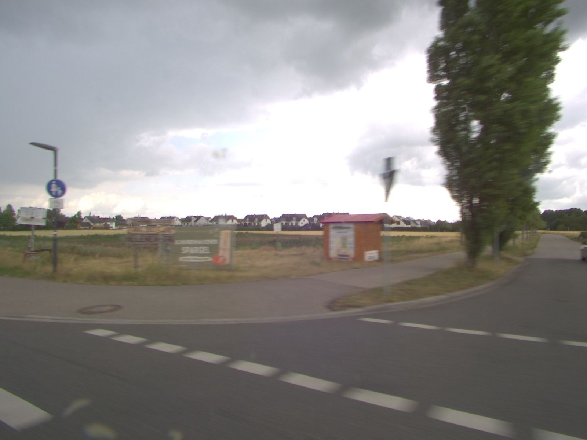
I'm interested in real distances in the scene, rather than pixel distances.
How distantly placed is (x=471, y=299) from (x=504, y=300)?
0.73 meters

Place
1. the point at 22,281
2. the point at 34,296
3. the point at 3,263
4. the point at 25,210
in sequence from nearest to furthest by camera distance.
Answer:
the point at 34,296, the point at 22,281, the point at 3,263, the point at 25,210

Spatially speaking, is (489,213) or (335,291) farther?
(489,213)

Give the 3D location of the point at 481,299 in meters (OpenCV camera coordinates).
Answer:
(4.66, 1.88, 8.71)

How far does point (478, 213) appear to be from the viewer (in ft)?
40.4

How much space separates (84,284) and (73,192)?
343 cm

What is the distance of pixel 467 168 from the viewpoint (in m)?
12.1

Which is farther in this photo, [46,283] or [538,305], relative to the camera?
[46,283]

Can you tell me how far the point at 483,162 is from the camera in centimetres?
1152

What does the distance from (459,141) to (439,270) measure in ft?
15.2

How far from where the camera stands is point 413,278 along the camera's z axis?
37.2 feet

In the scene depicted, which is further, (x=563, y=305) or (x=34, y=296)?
(x=34, y=296)

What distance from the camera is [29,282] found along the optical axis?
1082 cm

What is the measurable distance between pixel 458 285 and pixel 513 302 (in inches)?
88.2

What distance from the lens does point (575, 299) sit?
8565 millimetres

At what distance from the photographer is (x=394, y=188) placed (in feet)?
28.1

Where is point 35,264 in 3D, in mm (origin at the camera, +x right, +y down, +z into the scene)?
(-10714, 1803, 15353)

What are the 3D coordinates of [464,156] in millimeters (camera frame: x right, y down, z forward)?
(5813, -2083, 12073)

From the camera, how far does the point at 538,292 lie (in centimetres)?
963

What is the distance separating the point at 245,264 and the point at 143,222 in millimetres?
8143

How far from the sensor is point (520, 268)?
15968 millimetres

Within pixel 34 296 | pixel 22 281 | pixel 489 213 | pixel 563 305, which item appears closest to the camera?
pixel 563 305

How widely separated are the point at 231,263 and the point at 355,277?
5.58 meters
